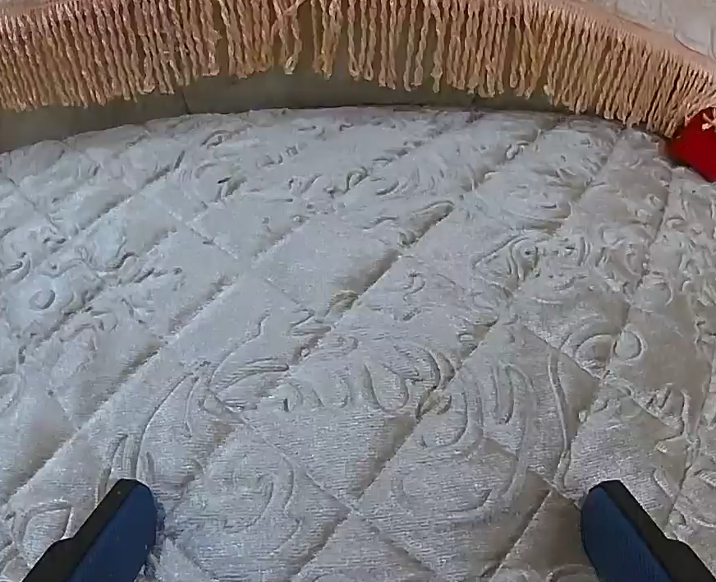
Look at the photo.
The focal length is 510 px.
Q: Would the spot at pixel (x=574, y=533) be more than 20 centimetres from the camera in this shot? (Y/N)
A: N.
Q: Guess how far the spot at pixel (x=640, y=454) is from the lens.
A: 11.1 centimetres.
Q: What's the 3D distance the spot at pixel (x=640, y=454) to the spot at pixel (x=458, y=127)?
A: 15.2 centimetres.
